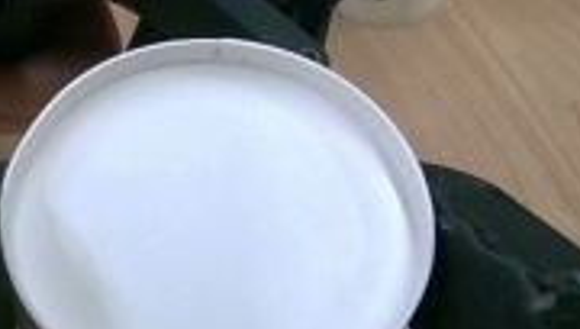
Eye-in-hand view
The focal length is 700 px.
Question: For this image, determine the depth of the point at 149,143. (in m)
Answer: 0.082 metres.

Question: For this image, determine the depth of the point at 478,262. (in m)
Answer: 0.081 metres.

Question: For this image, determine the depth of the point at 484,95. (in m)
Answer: 0.325 metres.

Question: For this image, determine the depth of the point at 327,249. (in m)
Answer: 0.079 metres.

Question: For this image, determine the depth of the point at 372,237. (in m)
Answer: 0.081 metres.

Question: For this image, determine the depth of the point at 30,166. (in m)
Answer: 0.078 metres.

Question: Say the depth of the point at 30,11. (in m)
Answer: 0.169 metres.

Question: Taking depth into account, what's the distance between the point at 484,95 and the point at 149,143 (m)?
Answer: 0.264 metres.

